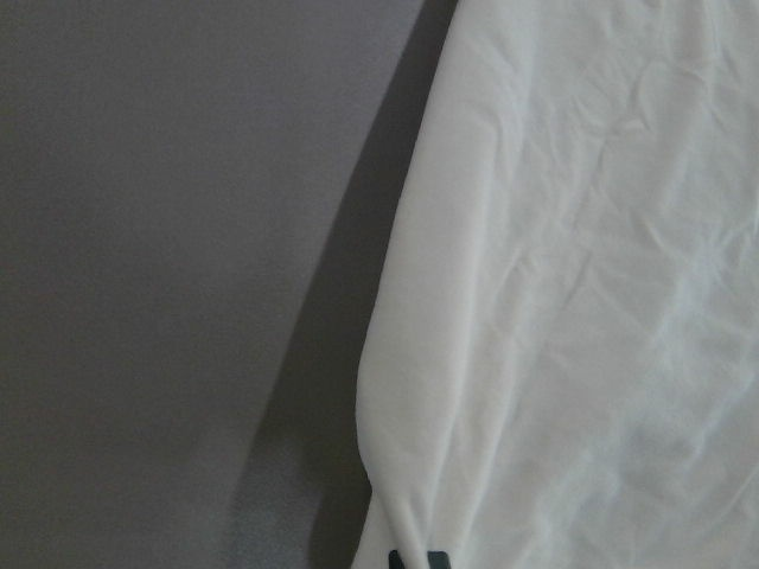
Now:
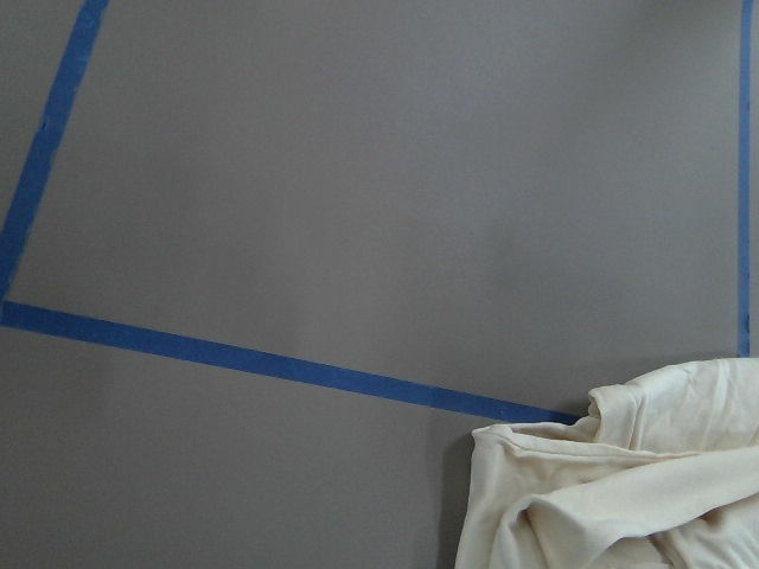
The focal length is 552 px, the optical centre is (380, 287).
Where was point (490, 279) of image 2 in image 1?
out of view
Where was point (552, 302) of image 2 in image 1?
out of view
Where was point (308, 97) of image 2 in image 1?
out of view
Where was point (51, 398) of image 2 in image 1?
out of view
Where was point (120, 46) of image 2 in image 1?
out of view
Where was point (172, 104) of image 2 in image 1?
out of view
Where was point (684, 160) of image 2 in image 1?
out of view
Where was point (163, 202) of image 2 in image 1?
out of view
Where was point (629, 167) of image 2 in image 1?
out of view
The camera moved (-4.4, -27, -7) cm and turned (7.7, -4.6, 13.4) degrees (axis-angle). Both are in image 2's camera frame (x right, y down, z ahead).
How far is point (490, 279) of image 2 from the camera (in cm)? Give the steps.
Match in image 1: out of view, so can't triangulate
Depth ≈ 28.7 cm
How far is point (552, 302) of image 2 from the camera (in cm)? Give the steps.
Match in image 1: out of view, so can't triangulate
Depth ≈ 29.8 cm
